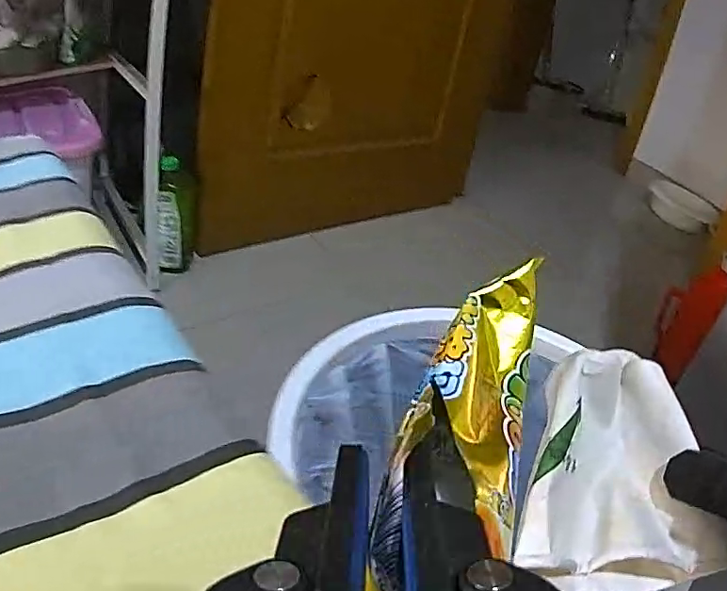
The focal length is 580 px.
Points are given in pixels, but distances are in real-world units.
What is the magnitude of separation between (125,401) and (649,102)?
95.48 inches

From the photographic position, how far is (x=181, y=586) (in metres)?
0.158

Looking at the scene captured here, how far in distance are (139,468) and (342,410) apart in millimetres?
172

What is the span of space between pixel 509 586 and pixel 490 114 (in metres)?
2.750

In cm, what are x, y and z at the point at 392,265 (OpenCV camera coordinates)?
(6.5, -6.9, 132.4)

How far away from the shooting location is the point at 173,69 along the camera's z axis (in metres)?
1.023

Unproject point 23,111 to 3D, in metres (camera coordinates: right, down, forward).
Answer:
(-0.643, -0.349, 0.918)

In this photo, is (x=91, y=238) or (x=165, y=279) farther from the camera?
(x=165, y=279)

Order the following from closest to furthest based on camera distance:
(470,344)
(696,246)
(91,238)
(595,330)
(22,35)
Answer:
(470,344), (91,238), (22,35), (595,330), (696,246)

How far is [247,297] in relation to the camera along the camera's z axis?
3.692 ft

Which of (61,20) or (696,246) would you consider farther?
(696,246)

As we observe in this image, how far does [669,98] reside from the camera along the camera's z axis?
6.639 feet

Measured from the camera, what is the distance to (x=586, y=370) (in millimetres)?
197

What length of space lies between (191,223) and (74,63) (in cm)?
41.3

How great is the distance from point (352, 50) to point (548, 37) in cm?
199.4

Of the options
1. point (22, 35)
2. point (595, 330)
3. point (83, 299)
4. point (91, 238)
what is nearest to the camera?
point (83, 299)

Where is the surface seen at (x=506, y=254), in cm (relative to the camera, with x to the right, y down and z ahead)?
(37.3, -10.9, 148.4)

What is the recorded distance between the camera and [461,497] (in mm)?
103

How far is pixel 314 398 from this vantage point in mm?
316

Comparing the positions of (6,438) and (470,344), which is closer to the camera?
(470,344)

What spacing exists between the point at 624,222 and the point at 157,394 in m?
1.930

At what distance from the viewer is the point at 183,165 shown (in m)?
1.092

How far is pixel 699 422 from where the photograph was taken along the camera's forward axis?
608 mm
